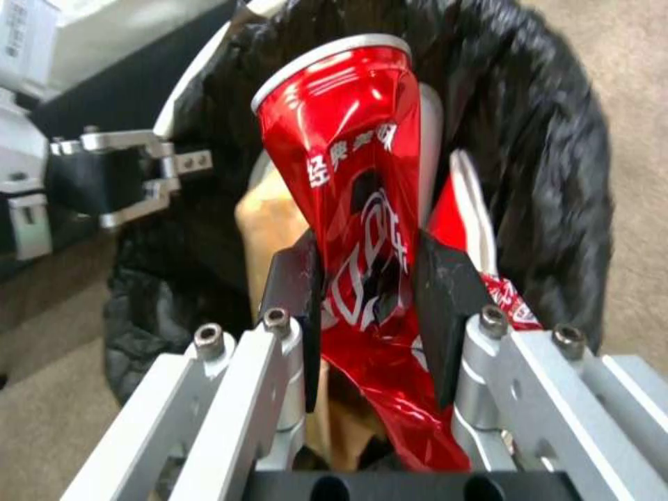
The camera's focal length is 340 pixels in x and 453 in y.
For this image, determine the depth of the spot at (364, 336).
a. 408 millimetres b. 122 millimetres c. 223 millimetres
b. 122 millimetres
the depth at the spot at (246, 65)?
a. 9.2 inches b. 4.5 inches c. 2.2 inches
a. 9.2 inches
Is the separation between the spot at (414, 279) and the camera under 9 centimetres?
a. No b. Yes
a. No
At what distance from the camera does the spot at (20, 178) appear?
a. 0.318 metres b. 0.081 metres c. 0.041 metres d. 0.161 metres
d. 0.161 metres
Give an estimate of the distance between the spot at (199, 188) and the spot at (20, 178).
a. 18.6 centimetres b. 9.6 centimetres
b. 9.6 centimetres
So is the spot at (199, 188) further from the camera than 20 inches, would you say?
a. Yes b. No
b. No
